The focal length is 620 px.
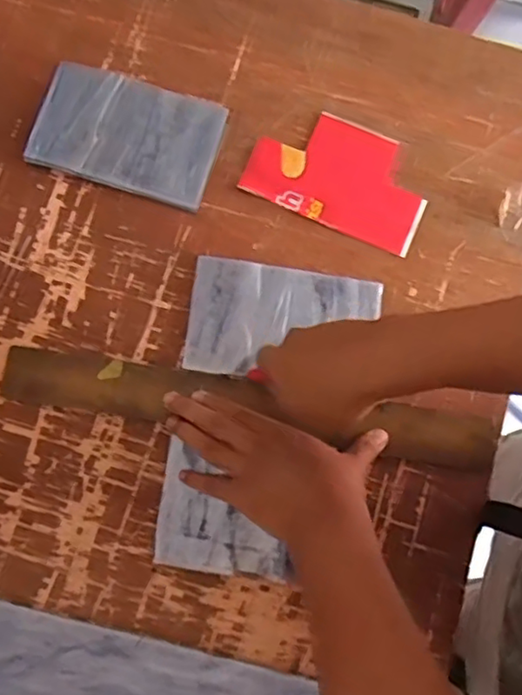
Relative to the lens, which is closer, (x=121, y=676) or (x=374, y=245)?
(x=121, y=676)

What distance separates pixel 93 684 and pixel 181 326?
1.010 ft

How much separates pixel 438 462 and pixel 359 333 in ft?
0.626

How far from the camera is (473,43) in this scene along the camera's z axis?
2.009ft

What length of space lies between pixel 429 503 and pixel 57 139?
477 mm

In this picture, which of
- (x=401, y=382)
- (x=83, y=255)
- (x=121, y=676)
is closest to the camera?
(x=401, y=382)

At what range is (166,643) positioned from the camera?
1.738ft

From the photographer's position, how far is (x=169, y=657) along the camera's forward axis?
52.7cm

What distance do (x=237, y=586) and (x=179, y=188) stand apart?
0.361m

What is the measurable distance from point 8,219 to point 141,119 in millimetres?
158

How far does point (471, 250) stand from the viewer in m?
0.594

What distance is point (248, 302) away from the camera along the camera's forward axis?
565 millimetres

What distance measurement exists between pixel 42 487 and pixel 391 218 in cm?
40.2

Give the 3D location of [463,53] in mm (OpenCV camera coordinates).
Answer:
(200, -292, 614)

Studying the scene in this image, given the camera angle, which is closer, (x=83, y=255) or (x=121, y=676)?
(x=121, y=676)

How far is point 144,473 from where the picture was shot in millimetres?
550

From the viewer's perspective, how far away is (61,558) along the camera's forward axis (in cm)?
53.8

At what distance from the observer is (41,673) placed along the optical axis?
519mm

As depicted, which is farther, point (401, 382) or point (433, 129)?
point (433, 129)

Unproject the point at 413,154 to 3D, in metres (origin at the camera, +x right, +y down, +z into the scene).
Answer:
(0.148, -0.187, 0.602)

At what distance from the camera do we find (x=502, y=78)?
24.16 inches

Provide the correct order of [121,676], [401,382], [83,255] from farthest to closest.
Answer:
[83,255] > [121,676] > [401,382]

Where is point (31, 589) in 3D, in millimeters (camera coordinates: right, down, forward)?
(-195, 205, 531)
